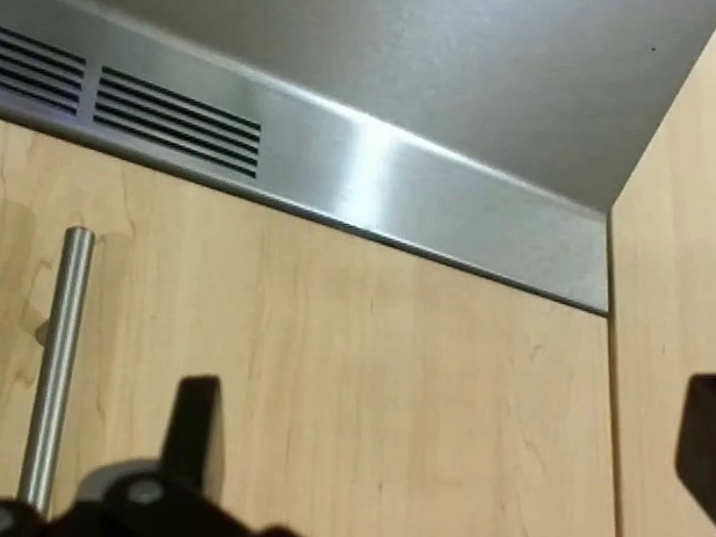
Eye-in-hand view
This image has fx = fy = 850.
Less than 0.74 metres between the lens and the handle at (56, 372)? Return a boolean.
true
distance from camera to point (115, 102)? I need it in m.
~0.383 metres
Of point (62, 425) and point (551, 184), which is a longer way from the camera?
point (551, 184)
Compare the depth of point (708, 181) and point (157, 89); which is closer to the camera?
point (157, 89)
